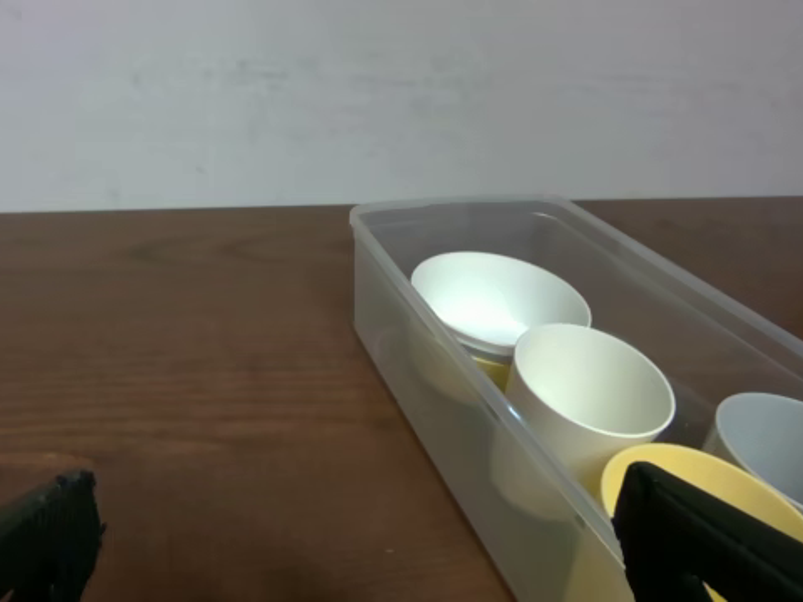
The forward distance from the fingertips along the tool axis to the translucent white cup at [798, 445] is 0.13 meters.
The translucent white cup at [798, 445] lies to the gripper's right.
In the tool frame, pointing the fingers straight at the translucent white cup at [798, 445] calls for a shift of 0.21 meters right and 0.10 meters down.
